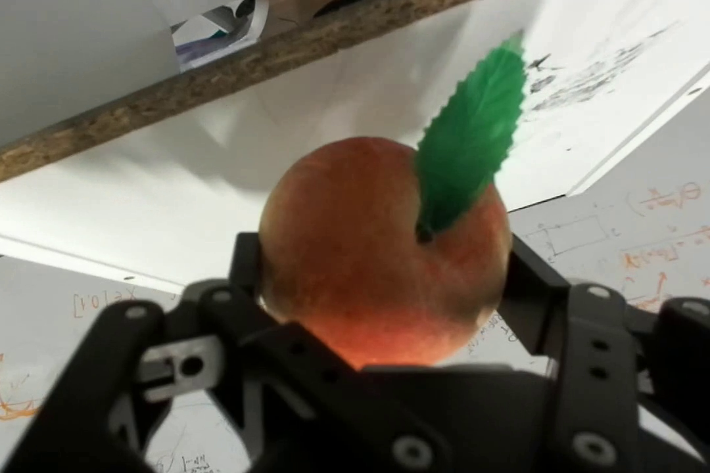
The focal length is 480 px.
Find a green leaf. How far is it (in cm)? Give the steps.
Pixel: (465, 143)
Endpoints: (439, 112), (505, 158)
Span in the image = √((505 - 439)² + (158 - 112)²) = 80 px
Actual span ≈ 1.9 cm
Distance from the camera = focal length × actual span / span in the image = 480 × 1.9 / 80 = 11.4 cm
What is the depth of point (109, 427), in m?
0.079
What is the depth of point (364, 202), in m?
0.128
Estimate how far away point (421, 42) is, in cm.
13.8
